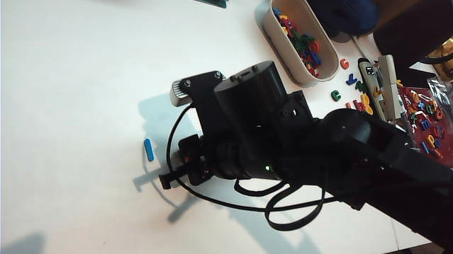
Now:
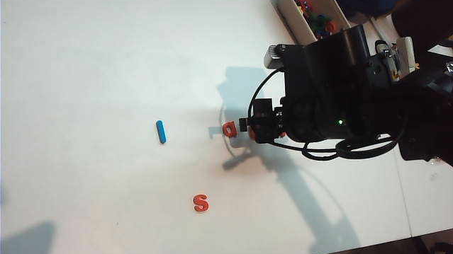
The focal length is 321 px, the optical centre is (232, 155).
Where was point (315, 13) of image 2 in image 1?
[299, 33]
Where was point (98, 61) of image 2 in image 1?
[86, 82]
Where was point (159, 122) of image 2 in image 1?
[147, 140]
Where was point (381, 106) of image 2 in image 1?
moved
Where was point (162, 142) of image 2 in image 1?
[150, 160]
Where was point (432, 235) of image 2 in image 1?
[421, 247]
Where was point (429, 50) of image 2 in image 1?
[411, 67]
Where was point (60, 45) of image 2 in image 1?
[48, 66]
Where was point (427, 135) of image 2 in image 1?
moved
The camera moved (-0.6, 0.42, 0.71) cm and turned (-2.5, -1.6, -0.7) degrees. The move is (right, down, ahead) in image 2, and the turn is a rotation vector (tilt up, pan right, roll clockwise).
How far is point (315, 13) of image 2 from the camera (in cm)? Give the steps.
In image 1: (299, 33)
Lens distortion: small
With the camera's turn undone = (299, 33) rotated by (2.5, 1.6, 0.7) degrees = (311, 17)
Disparity in x = 311 − 315 = -4 px, too small to triangulate
Depth by eye ≈ 64.6 cm
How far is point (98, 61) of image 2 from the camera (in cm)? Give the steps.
In image 1: (86, 82)
Lens distortion: small
With the camera's turn undone = (86, 82) rotated by (2.5, 1.6, 0.7) degrees = (96, 66)
Disparity in y = 66 − 61 = 5 px, too small to triangulate
Depth by eye ≈ 42.4 cm
